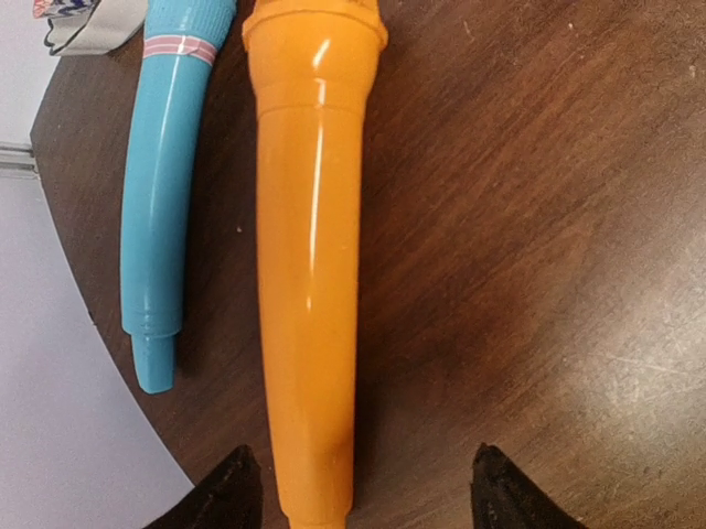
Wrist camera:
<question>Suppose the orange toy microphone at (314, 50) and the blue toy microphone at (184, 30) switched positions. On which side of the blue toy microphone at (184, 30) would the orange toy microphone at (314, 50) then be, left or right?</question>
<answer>left</answer>
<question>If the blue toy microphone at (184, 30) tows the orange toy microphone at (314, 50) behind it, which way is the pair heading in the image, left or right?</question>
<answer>left</answer>
